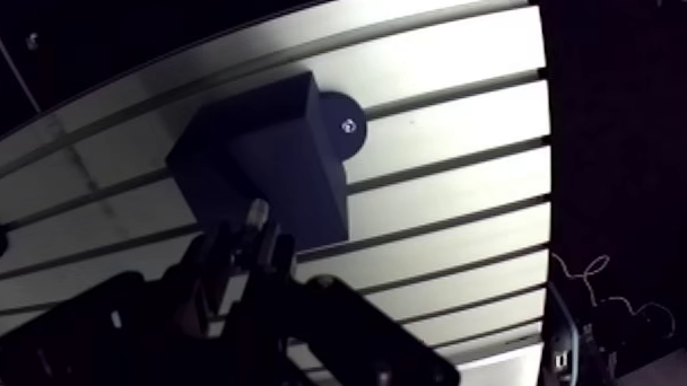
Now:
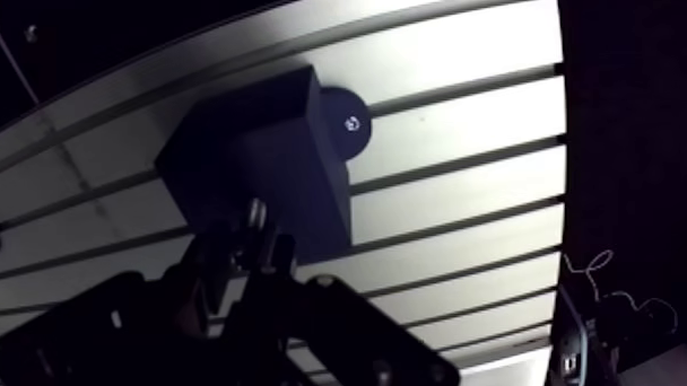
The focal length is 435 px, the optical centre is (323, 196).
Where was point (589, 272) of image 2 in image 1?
[586, 277]
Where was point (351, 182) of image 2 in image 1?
[348, 181]
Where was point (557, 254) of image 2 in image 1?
[545, 252]
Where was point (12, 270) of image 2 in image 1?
[19, 269]
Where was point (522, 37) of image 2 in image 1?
[507, 44]
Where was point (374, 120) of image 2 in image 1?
[369, 122]
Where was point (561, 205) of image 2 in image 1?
[547, 204]
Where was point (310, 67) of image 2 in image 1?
[309, 73]
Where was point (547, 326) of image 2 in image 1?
[538, 324]
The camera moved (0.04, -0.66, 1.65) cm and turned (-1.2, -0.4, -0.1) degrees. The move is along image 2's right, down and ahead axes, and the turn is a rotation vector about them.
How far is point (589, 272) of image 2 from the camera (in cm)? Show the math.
Same point in image 1: (586, 277)
Lens distortion: too large to triangulate
Depth ~ 167.7 cm
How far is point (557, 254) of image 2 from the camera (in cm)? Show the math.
Same point in image 1: (545, 252)
Lens distortion: too large to triangulate
Depth ~ 31.2 cm
